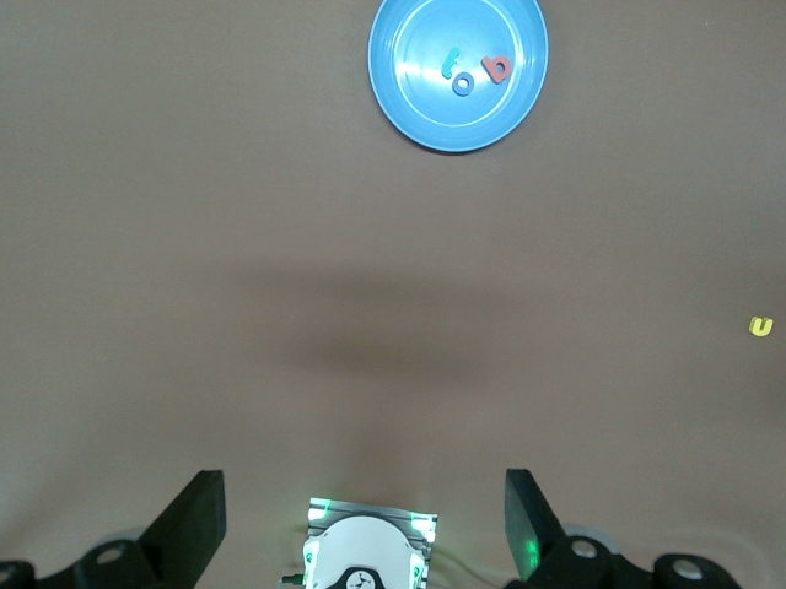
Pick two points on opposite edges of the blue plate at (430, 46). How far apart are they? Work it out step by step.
Real size ~ 19.3 cm
Edge pixels: (370, 76), (544, 76)
Size in the image = 544 - 370 = 174 px
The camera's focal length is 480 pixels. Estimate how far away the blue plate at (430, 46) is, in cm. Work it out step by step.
Distance from the camera = focal length * real size / size in the image = 480 * 19.3 / 174 = 53.2 cm
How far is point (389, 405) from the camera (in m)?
0.665
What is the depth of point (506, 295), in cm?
61.7
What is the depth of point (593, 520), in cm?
71.3
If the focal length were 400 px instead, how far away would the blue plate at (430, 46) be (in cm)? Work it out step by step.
Distance from the camera = focal length * real size / size in the image = 400 * 19.3 / 174 = 44.4 cm
